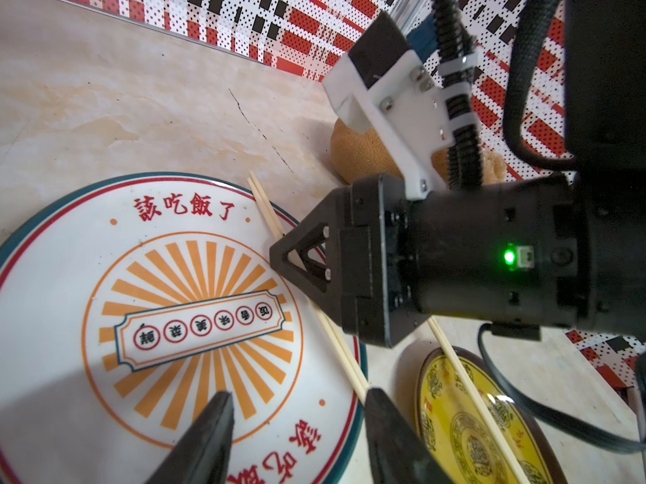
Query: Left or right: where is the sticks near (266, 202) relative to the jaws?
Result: left
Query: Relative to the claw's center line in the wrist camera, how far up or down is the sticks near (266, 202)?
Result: 0.016 meters up
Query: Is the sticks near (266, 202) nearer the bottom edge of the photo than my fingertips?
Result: no
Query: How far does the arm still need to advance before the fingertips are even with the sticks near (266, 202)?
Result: roughly 0.151 meters
